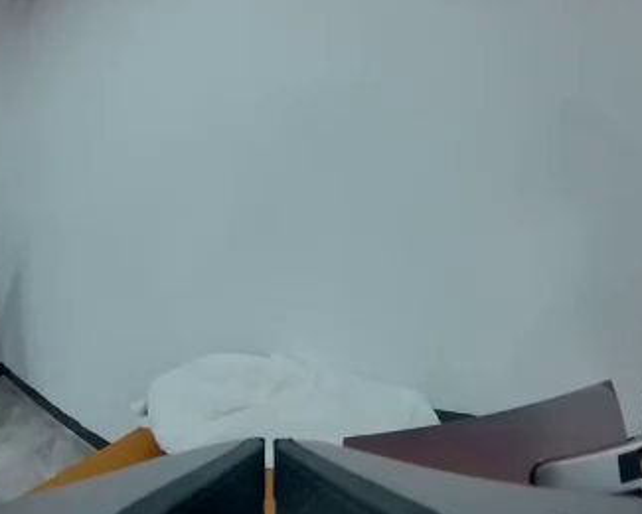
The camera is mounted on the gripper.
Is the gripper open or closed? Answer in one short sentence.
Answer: The gripper is almost fully closed, with just a narrow gap between its fingers.
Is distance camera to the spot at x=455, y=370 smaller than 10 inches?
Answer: no
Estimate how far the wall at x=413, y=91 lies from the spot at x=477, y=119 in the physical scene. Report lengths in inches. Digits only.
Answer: 5.6
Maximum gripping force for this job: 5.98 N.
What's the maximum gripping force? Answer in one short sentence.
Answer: The maximum gripping force is 5.98 N.
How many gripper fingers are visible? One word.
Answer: Two
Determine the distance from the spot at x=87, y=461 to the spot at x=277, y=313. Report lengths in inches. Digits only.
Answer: 20.0
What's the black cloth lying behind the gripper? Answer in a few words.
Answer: The cloth-like item is white, not black.
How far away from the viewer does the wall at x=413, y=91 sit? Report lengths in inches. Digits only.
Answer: 24.6
